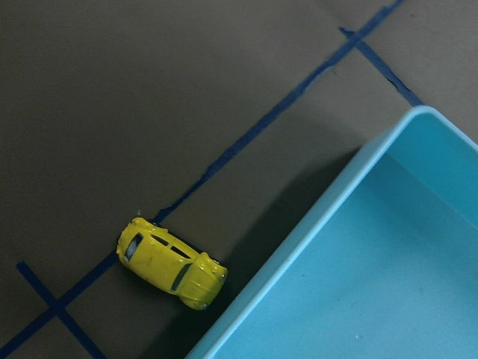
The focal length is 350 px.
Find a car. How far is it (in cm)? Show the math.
Location: (183, 271)
Edges: (121, 233), (218, 292)
Span in pixels = √((218 − 121)² + (292 − 233)²) = 114 px
Actual span ≈ 10.6 cm
Depth = focal length × actual span ÷ span in pixels = 350 × 10.6 ÷ 114 = 32.5 cm
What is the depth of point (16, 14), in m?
0.356
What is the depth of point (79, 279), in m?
0.343
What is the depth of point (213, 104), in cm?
34.6
